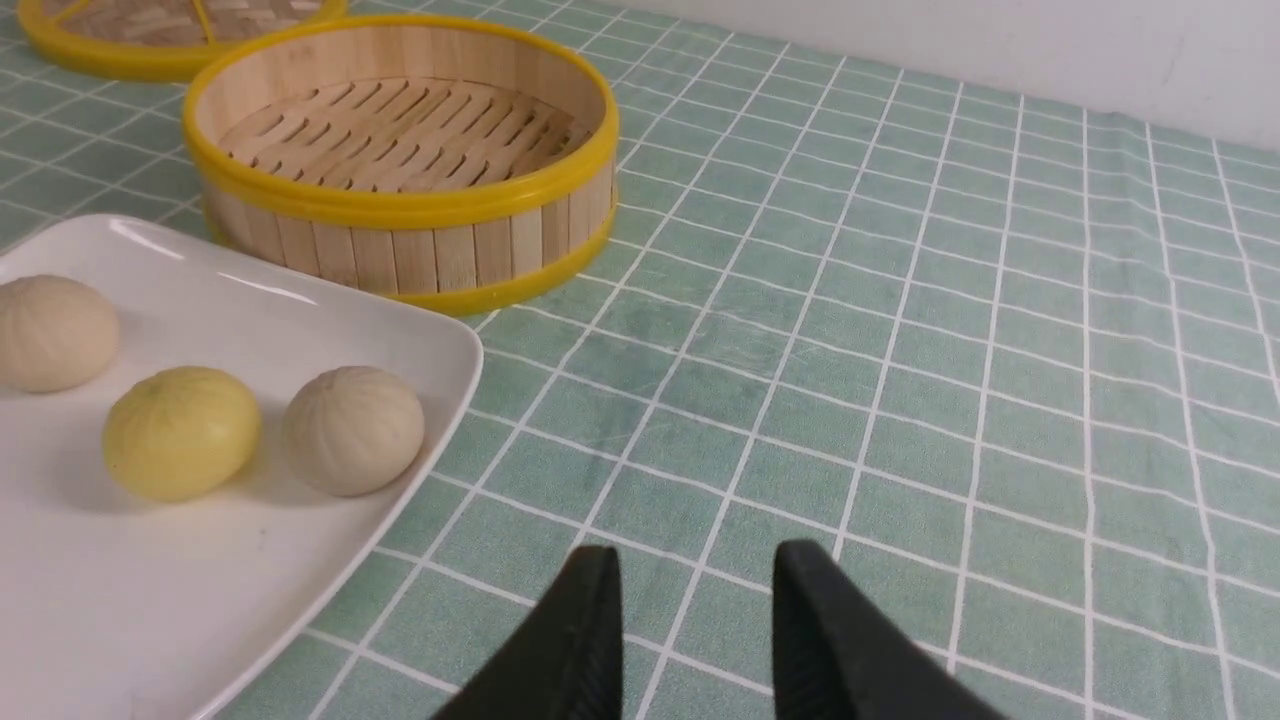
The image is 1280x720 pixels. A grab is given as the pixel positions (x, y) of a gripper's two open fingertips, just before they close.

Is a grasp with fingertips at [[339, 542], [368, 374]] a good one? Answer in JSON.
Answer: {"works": true}

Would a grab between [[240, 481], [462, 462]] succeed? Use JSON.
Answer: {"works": false, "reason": "blocked"}

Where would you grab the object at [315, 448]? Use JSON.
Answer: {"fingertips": [[289, 534], [411, 372]]}

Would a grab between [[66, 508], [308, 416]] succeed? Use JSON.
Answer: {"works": false, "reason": "blocked"}

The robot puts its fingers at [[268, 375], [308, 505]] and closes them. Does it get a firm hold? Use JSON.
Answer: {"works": false, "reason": "slips"}

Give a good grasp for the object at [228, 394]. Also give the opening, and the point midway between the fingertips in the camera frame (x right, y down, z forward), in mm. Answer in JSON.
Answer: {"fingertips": [[74, 489], [290, 409]], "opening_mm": 78, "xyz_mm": [-181, 27, 350]}

